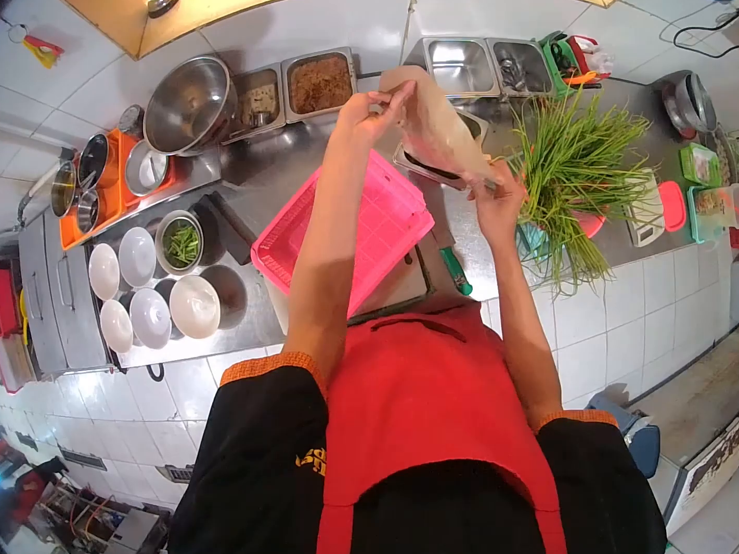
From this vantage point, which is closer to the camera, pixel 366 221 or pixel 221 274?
pixel 366 221

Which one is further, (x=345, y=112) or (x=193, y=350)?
(x=193, y=350)

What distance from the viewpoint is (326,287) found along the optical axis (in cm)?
39.9

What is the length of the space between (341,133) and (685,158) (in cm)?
121.1

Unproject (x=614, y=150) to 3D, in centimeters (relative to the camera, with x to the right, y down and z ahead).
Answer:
(50.6, -27.7, 49.1)

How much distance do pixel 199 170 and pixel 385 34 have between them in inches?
22.20

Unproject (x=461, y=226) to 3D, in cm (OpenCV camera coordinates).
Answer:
(21.4, -12.1, 72.6)

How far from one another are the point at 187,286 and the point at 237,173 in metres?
0.296

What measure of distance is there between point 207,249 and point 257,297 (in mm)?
181

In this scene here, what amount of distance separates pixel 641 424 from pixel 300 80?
2.197 meters

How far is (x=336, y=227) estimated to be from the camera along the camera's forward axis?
1.336 feet

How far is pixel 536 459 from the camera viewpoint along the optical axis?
225mm

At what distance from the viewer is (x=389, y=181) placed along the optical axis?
0.672 metres

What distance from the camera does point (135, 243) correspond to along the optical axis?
0.685 metres

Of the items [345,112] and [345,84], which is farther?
[345,84]

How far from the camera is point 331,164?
410mm

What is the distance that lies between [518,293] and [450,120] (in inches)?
10.81

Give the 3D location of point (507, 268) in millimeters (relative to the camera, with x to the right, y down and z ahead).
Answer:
(207, -14, 452)

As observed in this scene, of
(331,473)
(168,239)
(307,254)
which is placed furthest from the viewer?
(168,239)

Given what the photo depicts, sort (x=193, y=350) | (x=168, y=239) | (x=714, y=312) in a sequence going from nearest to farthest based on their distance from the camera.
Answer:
(x=168, y=239) < (x=193, y=350) < (x=714, y=312)

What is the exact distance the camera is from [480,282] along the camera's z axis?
0.731 metres

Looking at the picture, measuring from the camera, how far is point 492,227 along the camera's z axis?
17.78 inches

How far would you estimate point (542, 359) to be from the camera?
407 millimetres
